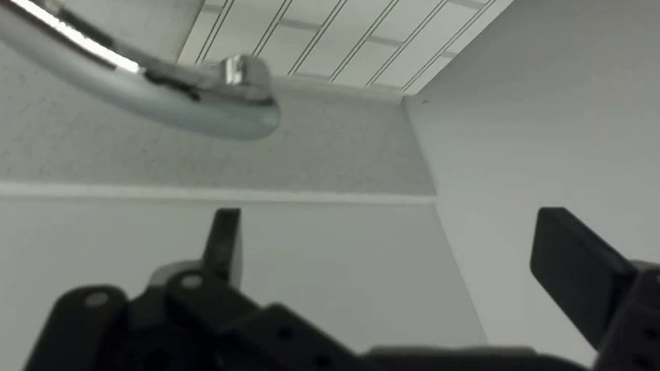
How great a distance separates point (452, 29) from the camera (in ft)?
1.37

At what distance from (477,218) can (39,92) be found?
0.33 meters

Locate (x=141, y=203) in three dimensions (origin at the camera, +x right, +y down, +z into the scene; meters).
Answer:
(-0.113, 0.011, 0.318)

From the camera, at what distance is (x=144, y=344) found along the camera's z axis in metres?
0.11

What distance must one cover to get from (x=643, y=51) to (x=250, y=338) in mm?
383

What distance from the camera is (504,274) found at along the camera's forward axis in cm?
42.3

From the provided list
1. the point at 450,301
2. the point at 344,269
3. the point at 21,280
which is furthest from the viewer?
the point at 450,301

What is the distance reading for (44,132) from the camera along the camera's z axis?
29.1 centimetres

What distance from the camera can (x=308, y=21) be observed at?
1.186ft

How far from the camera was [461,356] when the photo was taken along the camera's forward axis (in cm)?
10.0

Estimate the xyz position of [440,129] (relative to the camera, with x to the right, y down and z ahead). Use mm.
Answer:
(95, -49, 482)

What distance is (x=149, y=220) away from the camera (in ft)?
1.04

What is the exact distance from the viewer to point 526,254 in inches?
16.26

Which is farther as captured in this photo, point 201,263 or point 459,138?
point 459,138

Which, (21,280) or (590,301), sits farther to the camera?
(21,280)

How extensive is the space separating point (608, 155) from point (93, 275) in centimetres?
33.7

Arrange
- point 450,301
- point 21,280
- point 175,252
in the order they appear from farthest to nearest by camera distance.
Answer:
point 450,301
point 175,252
point 21,280

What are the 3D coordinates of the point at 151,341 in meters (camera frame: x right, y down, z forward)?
(-0.037, 0.032, 0.111)

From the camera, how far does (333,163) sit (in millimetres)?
408

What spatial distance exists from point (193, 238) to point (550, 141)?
0.27 metres

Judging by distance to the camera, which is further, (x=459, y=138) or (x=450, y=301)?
(x=459, y=138)

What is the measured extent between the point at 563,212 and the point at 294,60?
0.28 meters

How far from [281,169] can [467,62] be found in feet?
0.65
